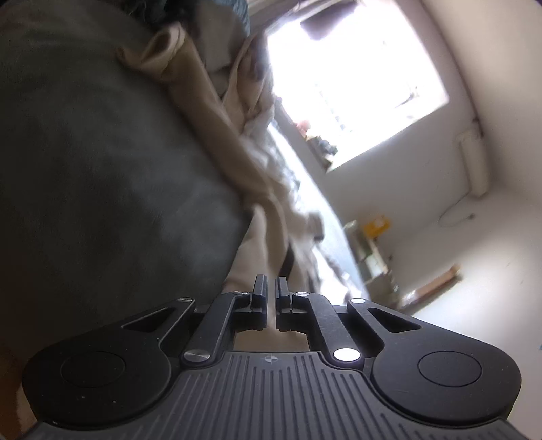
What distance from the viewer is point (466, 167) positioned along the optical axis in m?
2.205

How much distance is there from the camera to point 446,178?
92.13 inches

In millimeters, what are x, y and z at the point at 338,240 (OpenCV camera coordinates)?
(332, 88, 1240)

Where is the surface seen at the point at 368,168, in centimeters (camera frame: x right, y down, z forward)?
(96.1, -54.3, 235.2)

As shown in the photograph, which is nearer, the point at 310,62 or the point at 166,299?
the point at 166,299

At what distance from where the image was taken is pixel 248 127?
23.72 inches

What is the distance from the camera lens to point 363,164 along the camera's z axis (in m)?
2.342

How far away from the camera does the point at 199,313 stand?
89 mm

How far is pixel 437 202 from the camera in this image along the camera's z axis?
8.039 ft

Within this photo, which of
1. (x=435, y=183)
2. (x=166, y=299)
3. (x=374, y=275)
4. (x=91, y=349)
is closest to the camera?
(x=91, y=349)

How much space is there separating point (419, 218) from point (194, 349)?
9.825ft

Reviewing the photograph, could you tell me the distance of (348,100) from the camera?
8.678ft

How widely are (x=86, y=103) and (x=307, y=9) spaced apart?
237.1 centimetres

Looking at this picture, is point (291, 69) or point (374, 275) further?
point (291, 69)

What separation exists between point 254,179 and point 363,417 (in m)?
0.354

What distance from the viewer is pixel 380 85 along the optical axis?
8.077 ft

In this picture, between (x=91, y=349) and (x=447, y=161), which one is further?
(x=447, y=161)

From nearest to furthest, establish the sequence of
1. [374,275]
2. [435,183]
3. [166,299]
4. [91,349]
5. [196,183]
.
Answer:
1. [91,349]
2. [166,299]
3. [196,183]
4. [374,275]
5. [435,183]

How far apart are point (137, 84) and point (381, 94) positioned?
3.027m

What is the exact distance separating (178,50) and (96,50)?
12.3cm

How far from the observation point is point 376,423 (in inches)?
1.47

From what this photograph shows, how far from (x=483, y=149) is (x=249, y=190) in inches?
118.23

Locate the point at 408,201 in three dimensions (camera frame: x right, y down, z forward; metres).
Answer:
(1.479, -0.231, 2.455)
